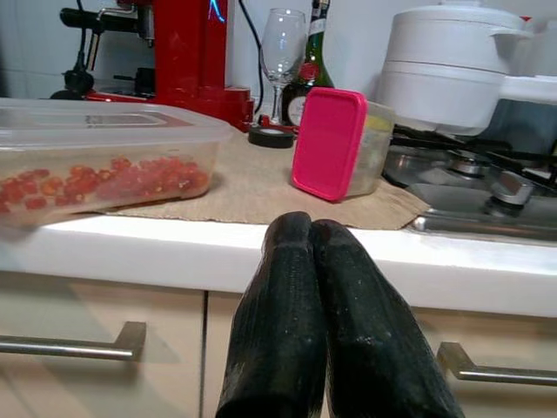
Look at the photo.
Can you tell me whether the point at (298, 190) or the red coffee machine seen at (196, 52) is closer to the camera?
the point at (298, 190)
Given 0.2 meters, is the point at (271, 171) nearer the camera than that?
no
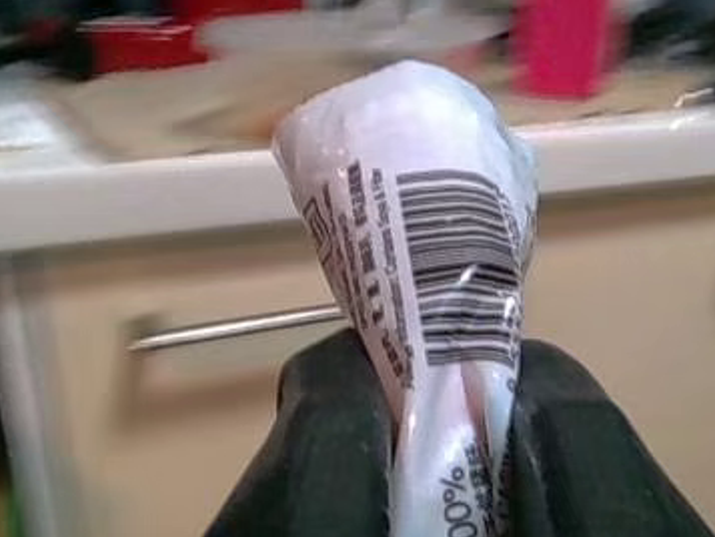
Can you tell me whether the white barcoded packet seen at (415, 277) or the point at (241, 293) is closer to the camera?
the white barcoded packet seen at (415, 277)
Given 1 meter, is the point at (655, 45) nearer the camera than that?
yes
